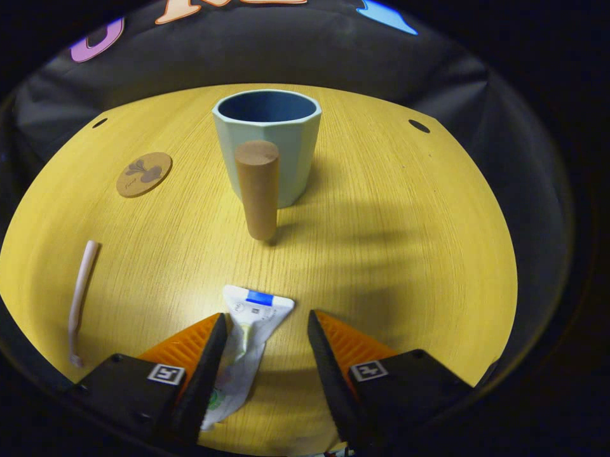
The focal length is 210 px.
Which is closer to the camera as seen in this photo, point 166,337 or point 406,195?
point 166,337

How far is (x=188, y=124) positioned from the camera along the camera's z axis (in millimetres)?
259

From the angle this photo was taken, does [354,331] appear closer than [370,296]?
Yes

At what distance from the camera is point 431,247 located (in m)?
0.201

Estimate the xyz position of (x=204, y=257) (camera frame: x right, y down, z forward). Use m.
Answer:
(-0.087, 0.029, 0.160)

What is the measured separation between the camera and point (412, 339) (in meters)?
0.148

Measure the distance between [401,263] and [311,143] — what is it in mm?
150

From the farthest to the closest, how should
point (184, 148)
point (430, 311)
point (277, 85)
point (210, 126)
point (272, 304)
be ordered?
point (277, 85), point (210, 126), point (184, 148), point (430, 311), point (272, 304)

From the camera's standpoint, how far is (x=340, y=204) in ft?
0.688

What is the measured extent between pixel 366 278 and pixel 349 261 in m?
0.025

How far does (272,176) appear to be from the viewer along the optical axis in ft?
0.329

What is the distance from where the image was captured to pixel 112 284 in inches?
4.90

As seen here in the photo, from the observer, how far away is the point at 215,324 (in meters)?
0.112

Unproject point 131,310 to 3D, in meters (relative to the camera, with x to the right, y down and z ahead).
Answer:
(-0.153, 0.085, 0.119)

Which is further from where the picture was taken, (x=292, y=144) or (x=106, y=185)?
(x=106, y=185)

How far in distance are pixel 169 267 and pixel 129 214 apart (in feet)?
0.318

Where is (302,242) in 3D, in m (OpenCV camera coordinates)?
(-0.002, 0.014, 0.182)

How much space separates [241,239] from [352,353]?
137mm

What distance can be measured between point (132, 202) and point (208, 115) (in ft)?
0.742

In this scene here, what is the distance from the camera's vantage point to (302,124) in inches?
4.62

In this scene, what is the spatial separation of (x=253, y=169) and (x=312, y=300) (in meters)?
0.122

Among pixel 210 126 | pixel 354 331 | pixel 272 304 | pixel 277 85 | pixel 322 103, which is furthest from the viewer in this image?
pixel 277 85

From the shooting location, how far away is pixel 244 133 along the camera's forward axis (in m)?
0.112
